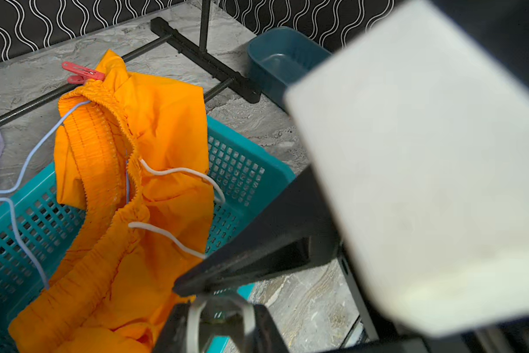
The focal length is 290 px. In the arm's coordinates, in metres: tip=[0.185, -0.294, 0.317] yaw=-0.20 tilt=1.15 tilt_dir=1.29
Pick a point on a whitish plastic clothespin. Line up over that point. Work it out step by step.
Whitish plastic clothespin: at (193, 329)
Going straight down, the gripper lands at: (224, 324)
Error right in the image ≈ -0.011 m
Error up in the image ≈ -0.003 m
Image right, in the arm's axes = (cos(yaw), sin(yaw)) = (cos(-0.20), sin(-0.20)) = (0.980, -0.199)
Image up, in the arm's axes = (-sin(yaw), cos(yaw)) = (0.199, 0.980)
Move = error right × image right + error up × image up = -0.011 × (0.980, -0.199) + (-0.003) × (0.199, 0.980) = (-0.011, -0.001) m
Goal = tip + move = (0.185, -0.294) + (-0.011, -0.001) = (0.174, -0.295) m
Distance to move = √((-0.011)² + (-0.001)²) = 0.011 m
Lined up before moving (within 0.02 m)? 0.011 < 0.02, so yes
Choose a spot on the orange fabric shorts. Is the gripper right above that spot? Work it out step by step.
Orange fabric shorts: at (164, 125)
Going straight down, the gripper lands at: (224, 324)
Error right in the image ≈ -0.046 m
Error up in the image ≈ 0.254 m
Image right, in the arm's axes = (cos(yaw), sin(yaw)) = (cos(-0.20), sin(-0.20)) = (0.980, -0.199)
Image up, in the arm's axes = (-sin(yaw), cos(yaw)) = (0.199, 0.980)
Move = error right × image right + error up × image up = -0.046 × (0.980, -0.199) + 0.254 × (0.199, 0.980) = (0.005, 0.258) m
Goal = tip + move = (0.185, -0.294) + (0.005, 0.258) = (0.190, -0.036) m
Distance to move = √(0.005² + 0.258²) = 0.258 m
Lined up (within 0.02 m)? 0.258 ≥ 0.02, so no
